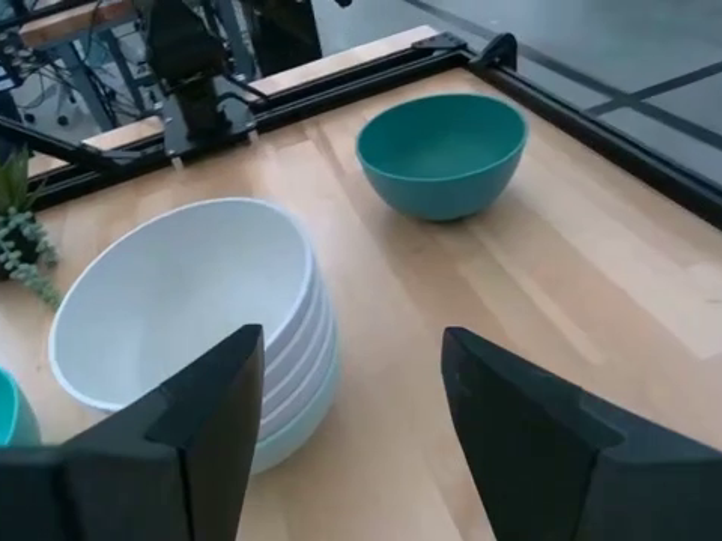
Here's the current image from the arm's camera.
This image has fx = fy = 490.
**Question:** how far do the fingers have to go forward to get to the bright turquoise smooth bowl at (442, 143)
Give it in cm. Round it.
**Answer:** 42 centimeters more.

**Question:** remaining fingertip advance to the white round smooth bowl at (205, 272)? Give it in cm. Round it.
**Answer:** 20 centimeters more.

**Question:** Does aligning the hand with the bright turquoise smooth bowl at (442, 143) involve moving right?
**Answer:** Yes

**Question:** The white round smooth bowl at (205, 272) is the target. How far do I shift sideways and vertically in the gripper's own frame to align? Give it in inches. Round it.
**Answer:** You'd move 3 inches left and 2 inches down.

